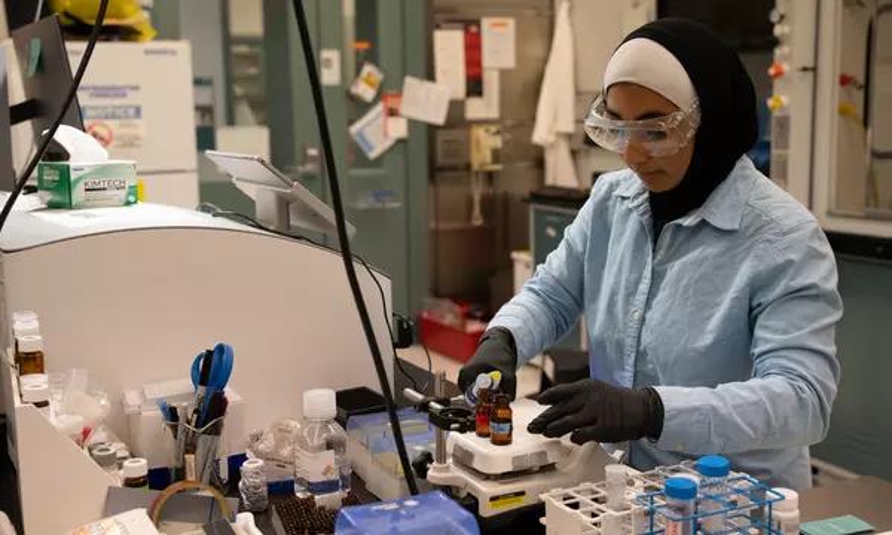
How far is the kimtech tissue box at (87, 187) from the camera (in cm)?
187.6
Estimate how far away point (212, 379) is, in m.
1.345
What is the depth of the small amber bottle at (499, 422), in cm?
122.6
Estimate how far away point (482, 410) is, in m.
1.252
